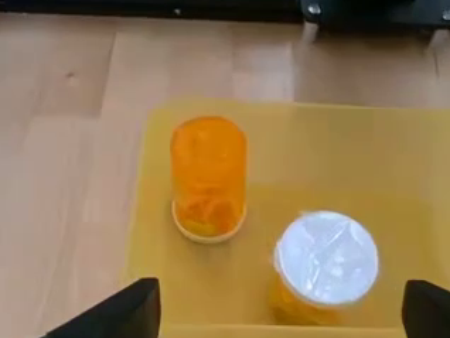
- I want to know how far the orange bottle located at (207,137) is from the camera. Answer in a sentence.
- The image puts the orange bottle located at (207,137) at a depth of 236 mm.
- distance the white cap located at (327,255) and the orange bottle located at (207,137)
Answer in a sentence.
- The Euclidean distance from the white cap located at (327,255) to the orange bottle located at (207,137) measures 86 mm.
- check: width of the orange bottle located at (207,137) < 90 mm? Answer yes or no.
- yes
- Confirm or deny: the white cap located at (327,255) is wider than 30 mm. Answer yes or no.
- yes
